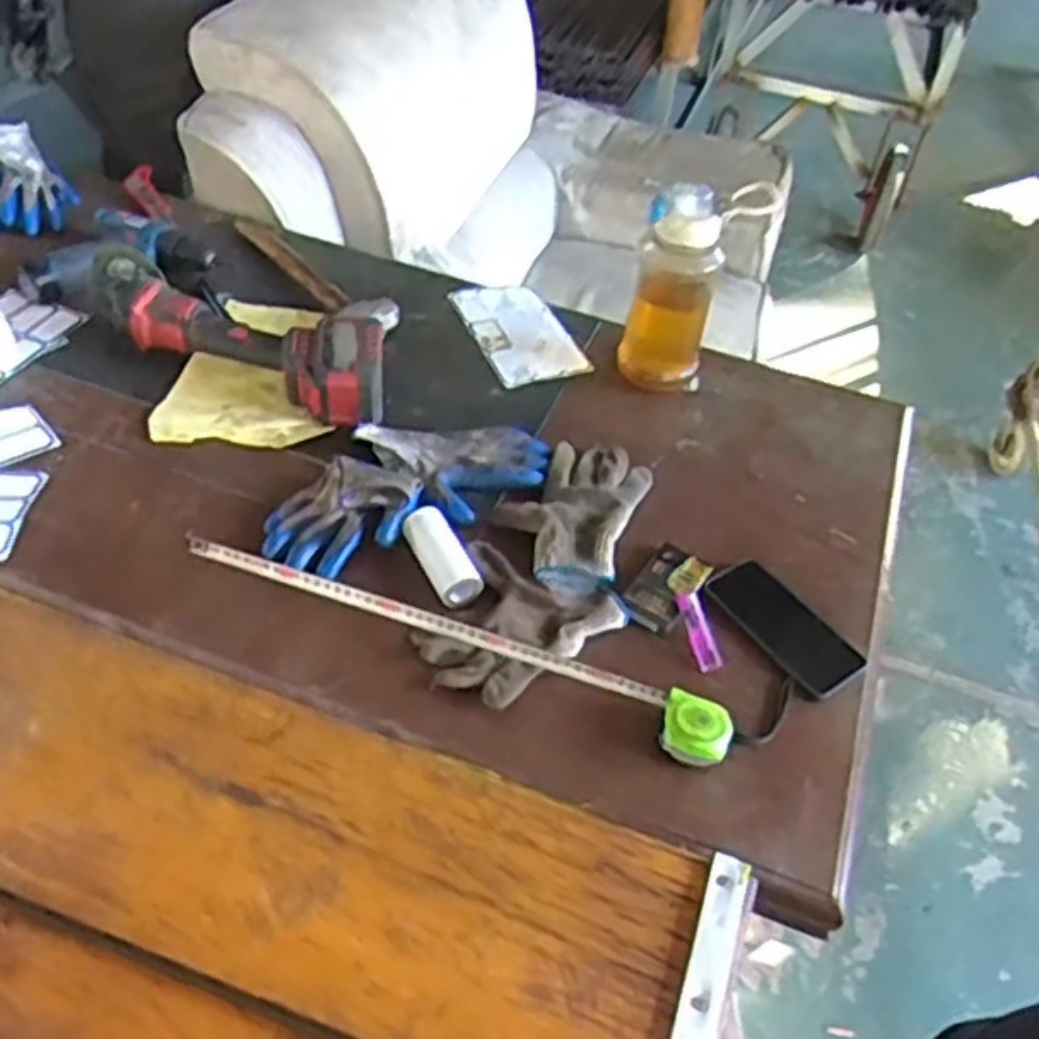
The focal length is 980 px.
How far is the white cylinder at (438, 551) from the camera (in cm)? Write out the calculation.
Edge pixels: (414, 510), (469, 603)
Physical size: about 10.5 cm
Size in the image = sqrt((469 - 414)^2 + (603 - 510)^2) = 108 px
Distance = focal length * physical size / size in the image = 980 * 10.5 / 108 = 95.3 cm
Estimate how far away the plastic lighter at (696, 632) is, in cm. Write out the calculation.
Edge pixels: (685, 594), (712, 671)
Physical size: about 7.6 cm
Size in the image = sqrt((712 - 685)^2 + (671 - 594)^2) = 82 px
Distance = focal length * physical size / size in the image = 980 * 7.6 / 82 = 90.8 cm
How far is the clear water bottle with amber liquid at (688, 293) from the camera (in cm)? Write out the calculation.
Edge pixels: (758, 181), (650, 390)
Physical size: about 26.7 cm
Size in the image = sqrt((758 - 650)^2 + (390 - 181)^2) = 235 px
Distance = focal length * physical size / size in the image = 980 * 26.7 / 235 = 111.3 cm
